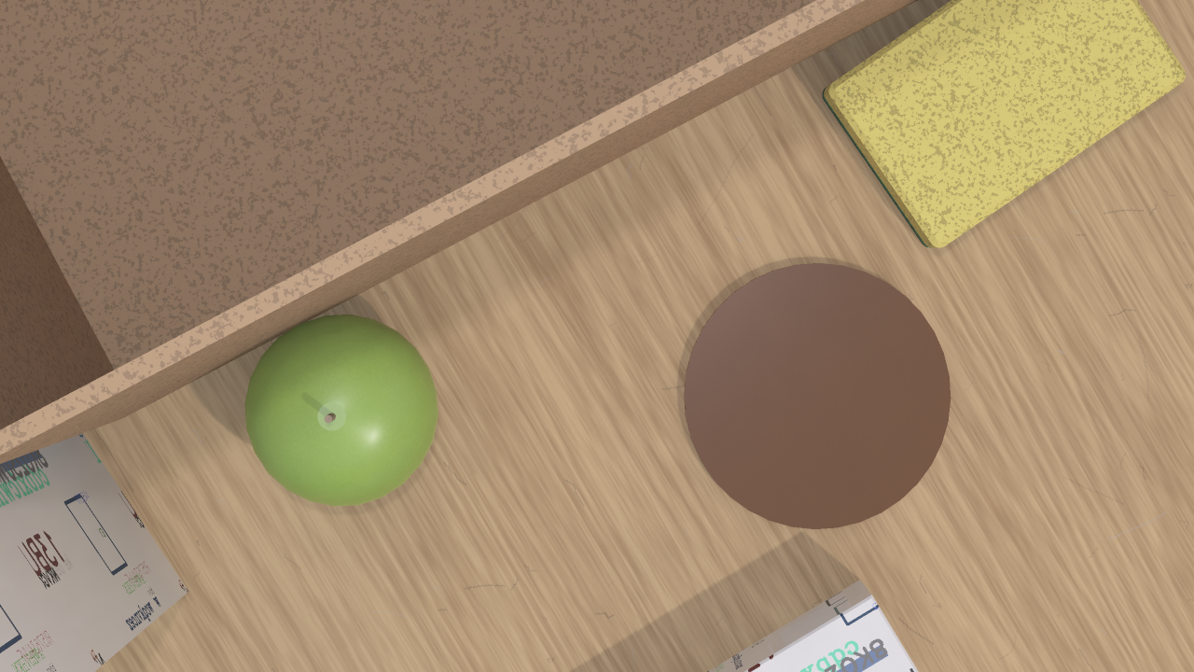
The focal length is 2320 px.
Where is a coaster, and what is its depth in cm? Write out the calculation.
Pixel: (817, 396)
Endpoints: (757, 514), (876, 277)
Span in pixels = sqrt((876 - 757)^2 + (514 - 277)^2) = 265 px
Physical span ≈ 9.0 cm
Depth = focal length * physical span / span in pixels = 2320 * 9.0 / 265 = 78.8 cm
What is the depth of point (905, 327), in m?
0.792
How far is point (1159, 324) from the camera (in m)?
0.796
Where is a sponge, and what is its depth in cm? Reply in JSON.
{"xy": [996, 101], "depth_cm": 76.7}
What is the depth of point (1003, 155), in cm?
76.8
